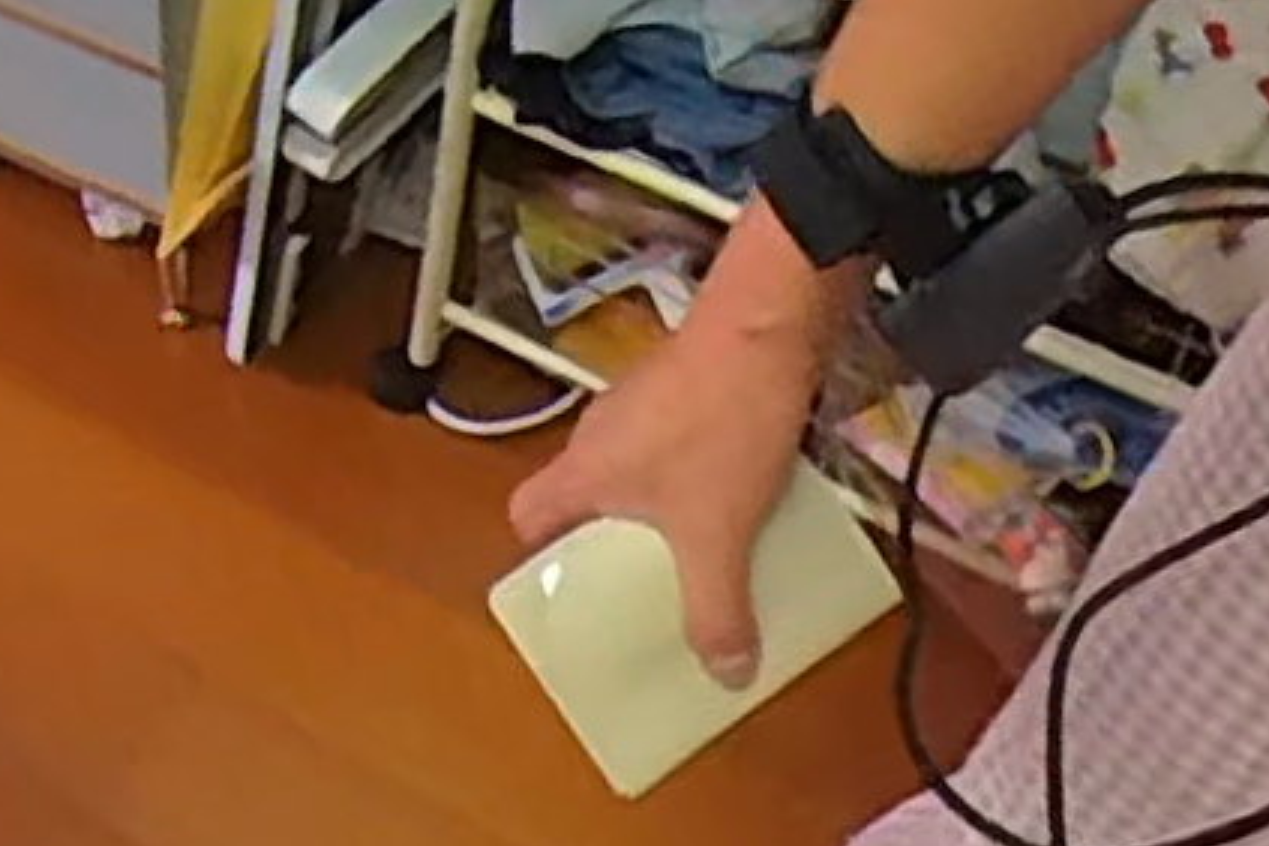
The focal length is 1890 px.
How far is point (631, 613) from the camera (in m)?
0.596
